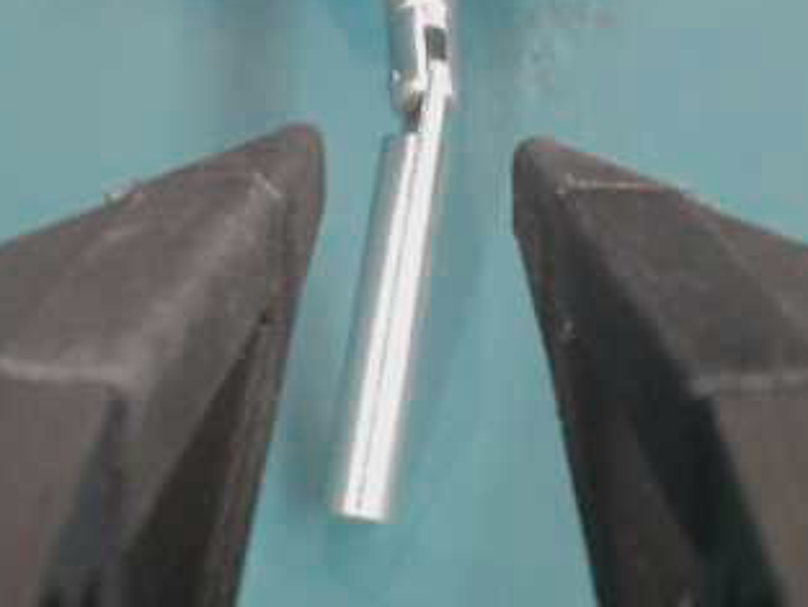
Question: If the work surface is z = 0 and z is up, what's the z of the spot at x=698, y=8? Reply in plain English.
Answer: Relative to the work surface, the height of the spot at x=698, y=8 is 0 millimeters.

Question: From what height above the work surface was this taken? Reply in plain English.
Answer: The lens's height over the work surface is 260 millimeters.

